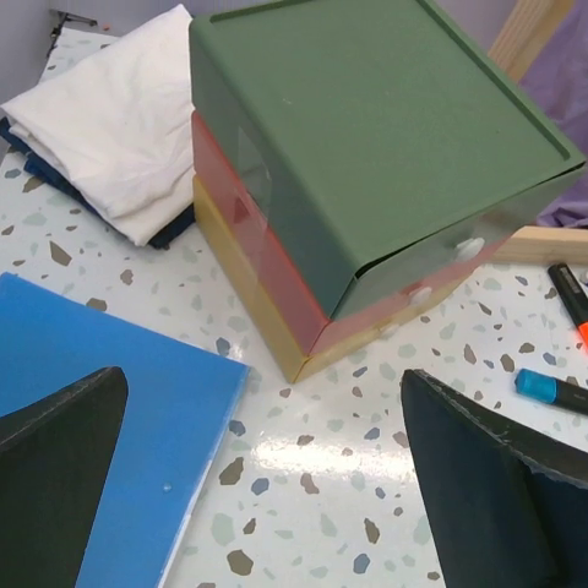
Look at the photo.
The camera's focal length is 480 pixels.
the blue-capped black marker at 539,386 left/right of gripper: Right
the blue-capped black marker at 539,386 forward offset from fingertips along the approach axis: 6.2 in
